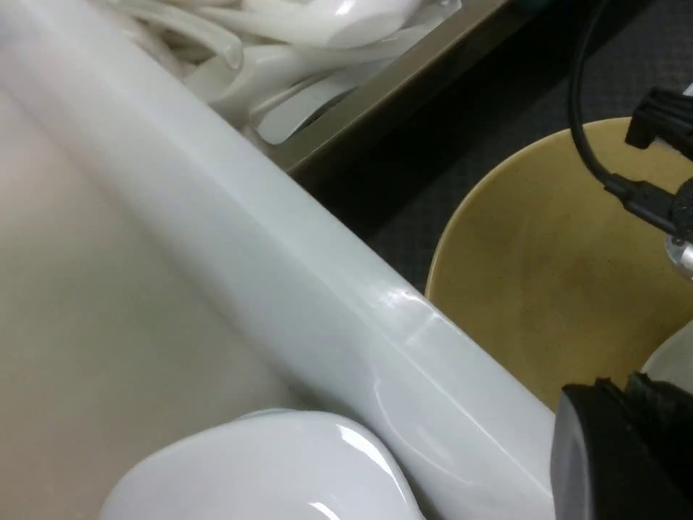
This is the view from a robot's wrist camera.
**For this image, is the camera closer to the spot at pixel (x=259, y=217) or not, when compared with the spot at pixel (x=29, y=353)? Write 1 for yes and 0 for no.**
1

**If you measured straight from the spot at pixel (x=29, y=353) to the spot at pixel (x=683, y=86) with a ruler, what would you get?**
43.7 cm

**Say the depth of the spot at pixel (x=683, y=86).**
43.3 cm

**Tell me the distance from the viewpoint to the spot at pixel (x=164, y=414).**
33.9 cm

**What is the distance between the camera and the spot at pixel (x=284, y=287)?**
25.5 cm

